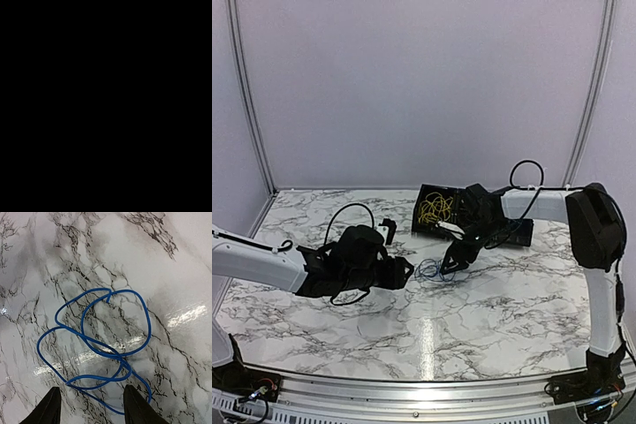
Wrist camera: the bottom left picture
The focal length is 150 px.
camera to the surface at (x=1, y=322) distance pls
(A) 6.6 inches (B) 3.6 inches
A
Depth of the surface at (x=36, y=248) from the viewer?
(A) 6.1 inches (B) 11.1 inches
A
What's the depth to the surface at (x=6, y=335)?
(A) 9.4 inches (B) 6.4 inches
B
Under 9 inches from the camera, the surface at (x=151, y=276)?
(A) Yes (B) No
A
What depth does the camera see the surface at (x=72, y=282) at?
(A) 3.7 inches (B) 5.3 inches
B
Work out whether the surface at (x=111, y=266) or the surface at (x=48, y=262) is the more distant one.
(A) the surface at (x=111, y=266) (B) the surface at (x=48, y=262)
B
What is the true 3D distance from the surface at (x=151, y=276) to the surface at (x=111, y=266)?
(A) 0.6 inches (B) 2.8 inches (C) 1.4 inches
C
